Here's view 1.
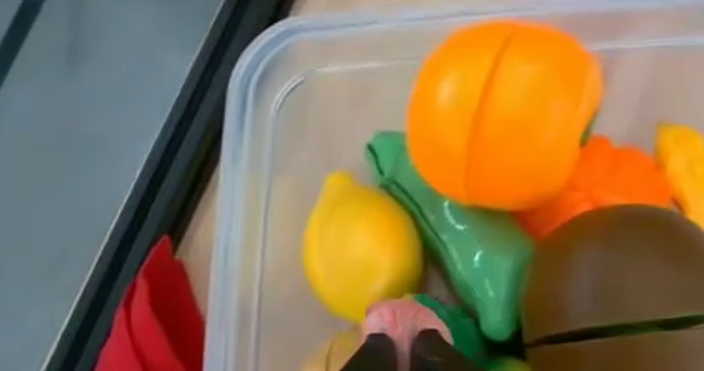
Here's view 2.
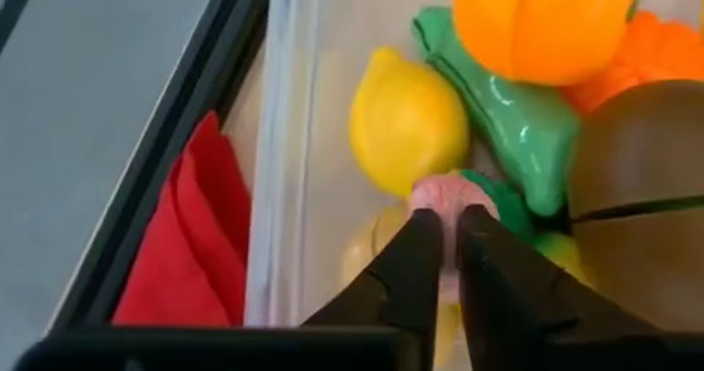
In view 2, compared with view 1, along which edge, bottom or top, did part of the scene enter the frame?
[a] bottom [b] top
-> [a]
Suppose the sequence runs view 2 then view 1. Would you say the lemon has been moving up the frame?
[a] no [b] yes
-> [a]
